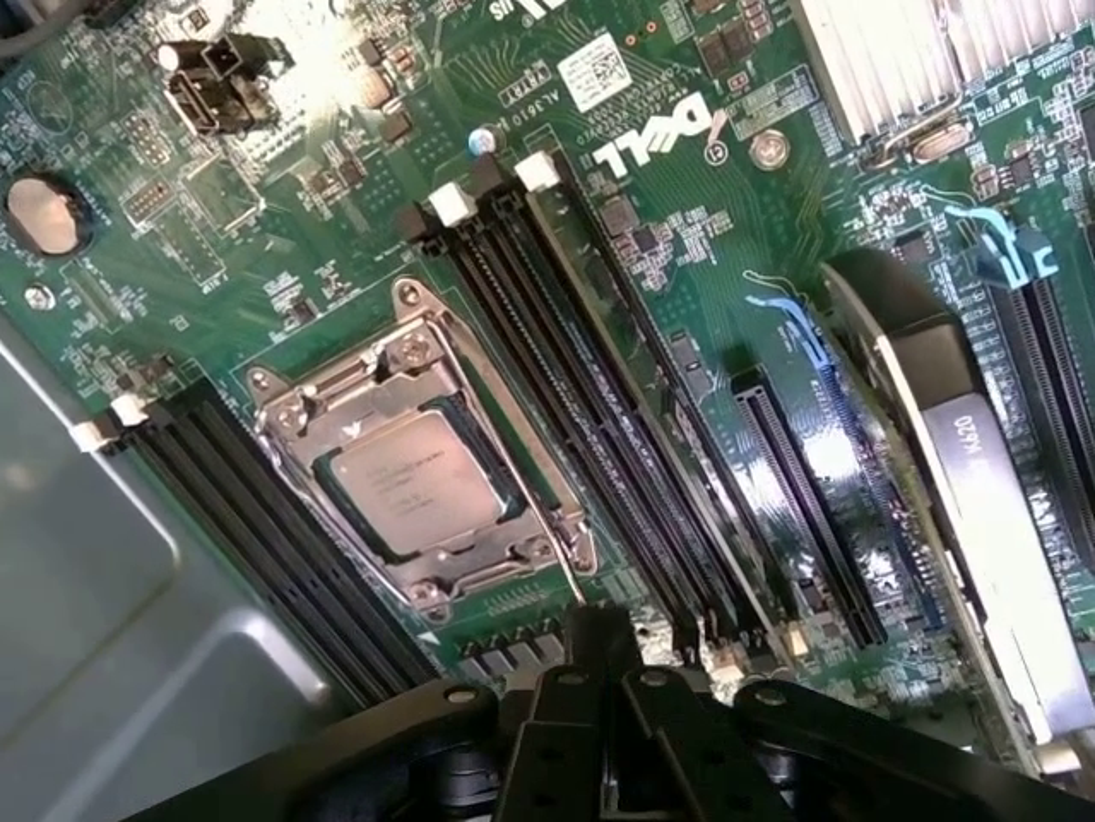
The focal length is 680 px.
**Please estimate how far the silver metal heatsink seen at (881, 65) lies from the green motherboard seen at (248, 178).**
147 millimetres

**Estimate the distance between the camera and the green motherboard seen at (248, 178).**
171 millimetres

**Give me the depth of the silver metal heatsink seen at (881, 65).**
127 millimetres

